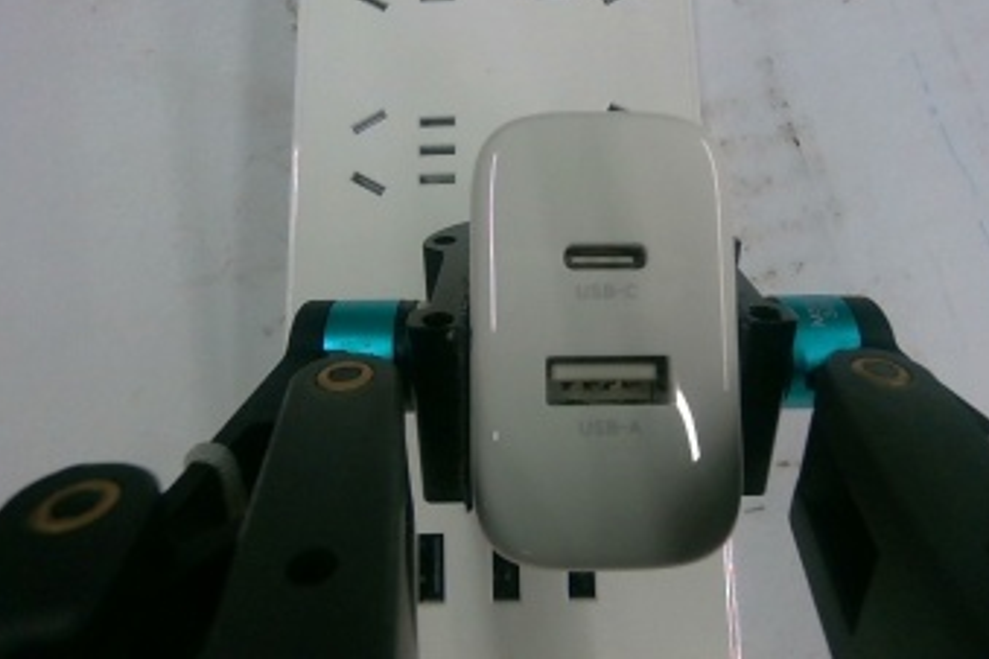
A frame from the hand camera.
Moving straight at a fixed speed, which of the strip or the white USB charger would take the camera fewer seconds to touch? the white USB charger
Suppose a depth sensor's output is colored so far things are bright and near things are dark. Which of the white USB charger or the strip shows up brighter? the strip
